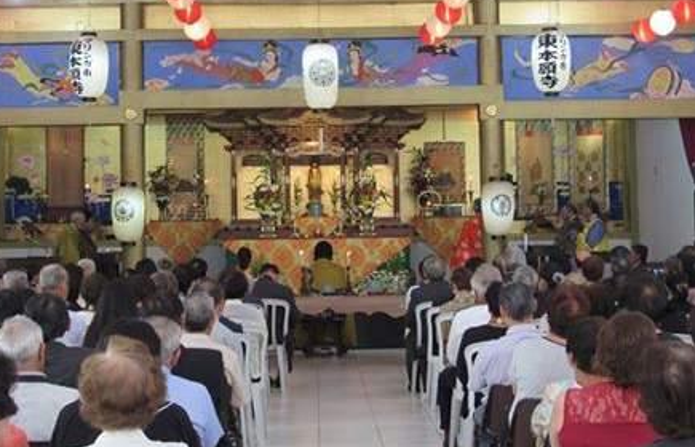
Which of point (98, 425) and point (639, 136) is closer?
point (98, 425)

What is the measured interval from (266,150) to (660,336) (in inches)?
442

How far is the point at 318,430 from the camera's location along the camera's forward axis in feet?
23.8

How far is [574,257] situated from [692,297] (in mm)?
3968

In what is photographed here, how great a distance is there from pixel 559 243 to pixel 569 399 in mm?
8649

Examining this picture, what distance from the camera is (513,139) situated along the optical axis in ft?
49.1

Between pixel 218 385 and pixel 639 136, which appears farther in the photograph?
pixel 639 136

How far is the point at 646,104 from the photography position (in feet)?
38.9

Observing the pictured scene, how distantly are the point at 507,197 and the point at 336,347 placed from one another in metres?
2.24

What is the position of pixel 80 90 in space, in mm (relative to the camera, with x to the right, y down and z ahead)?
(-2377, -1188, 10117)

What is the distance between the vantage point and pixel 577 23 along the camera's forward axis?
12069 millimetres

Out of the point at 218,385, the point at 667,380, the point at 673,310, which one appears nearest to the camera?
the point at 667,380

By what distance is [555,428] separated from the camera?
338cm

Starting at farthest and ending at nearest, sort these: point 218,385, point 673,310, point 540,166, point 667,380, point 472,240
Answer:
point 540,166 → point 472,240 → point 673,310 → point 218,385 → point 667,380

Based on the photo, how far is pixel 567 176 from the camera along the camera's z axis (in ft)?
49.3

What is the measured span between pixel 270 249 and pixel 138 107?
2.35 meters

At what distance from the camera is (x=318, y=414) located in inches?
308

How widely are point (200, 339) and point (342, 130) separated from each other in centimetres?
937

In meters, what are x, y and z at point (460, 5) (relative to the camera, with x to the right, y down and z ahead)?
(0.95, -1.83, 9.56)

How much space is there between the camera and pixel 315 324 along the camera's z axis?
11186 millimetres

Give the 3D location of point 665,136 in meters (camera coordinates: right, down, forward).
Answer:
(3.85, -1.06, 13.81)

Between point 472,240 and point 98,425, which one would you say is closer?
point 98,425

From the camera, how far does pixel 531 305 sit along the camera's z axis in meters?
5.34
